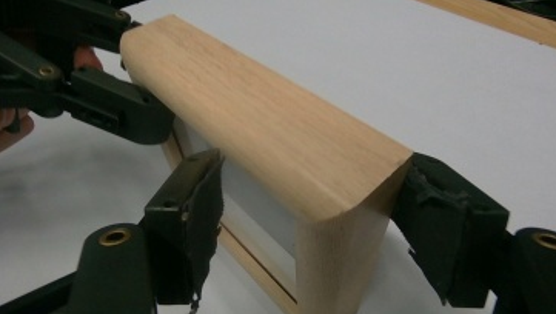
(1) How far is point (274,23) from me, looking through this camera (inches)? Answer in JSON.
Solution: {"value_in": 15.2}
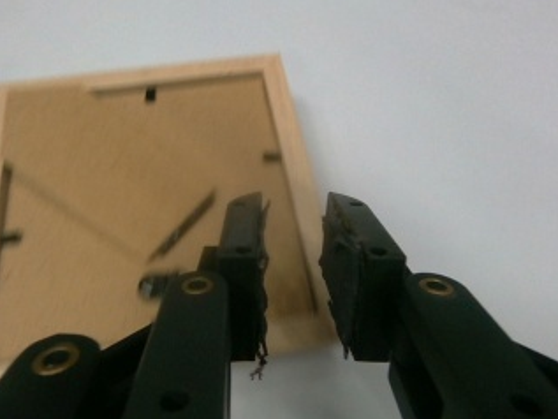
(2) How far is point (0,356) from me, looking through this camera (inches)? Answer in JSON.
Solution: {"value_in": 4.3}
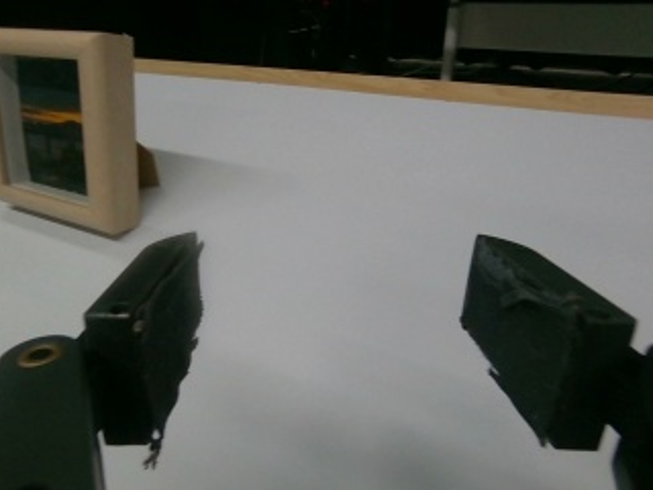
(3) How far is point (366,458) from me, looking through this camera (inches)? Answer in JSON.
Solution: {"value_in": 6.9}
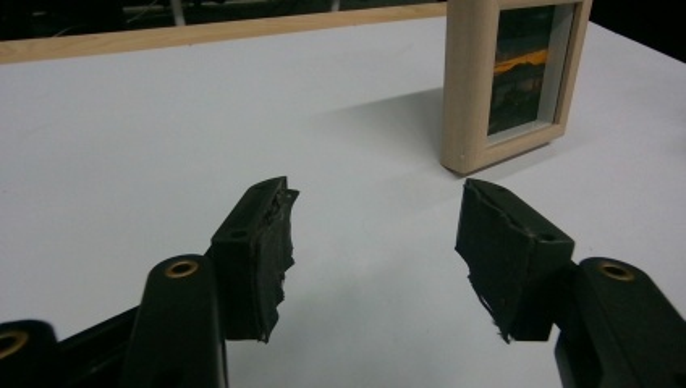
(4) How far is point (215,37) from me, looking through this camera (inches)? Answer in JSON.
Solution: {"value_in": 16.4}
